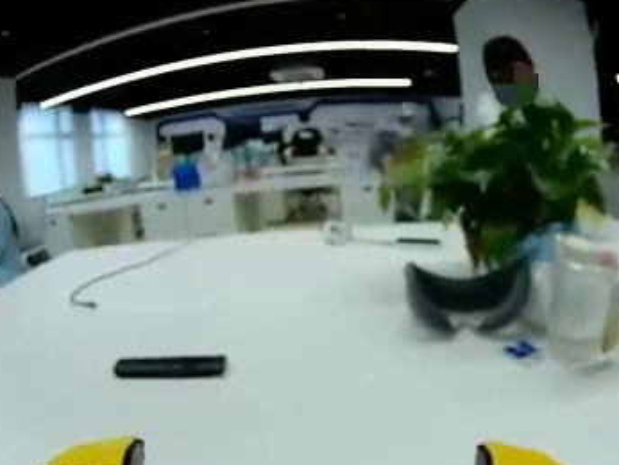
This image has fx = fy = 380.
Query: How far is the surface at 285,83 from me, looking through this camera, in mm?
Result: 4477 millimetres
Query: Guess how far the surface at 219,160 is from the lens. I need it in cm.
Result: 346.9 centimetres
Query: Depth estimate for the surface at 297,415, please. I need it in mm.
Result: 340 millimetres
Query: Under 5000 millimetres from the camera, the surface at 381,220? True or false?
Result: true
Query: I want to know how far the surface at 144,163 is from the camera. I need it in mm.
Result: 4618 millimetres
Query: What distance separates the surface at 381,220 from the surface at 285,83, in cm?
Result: 264.0 centimetres
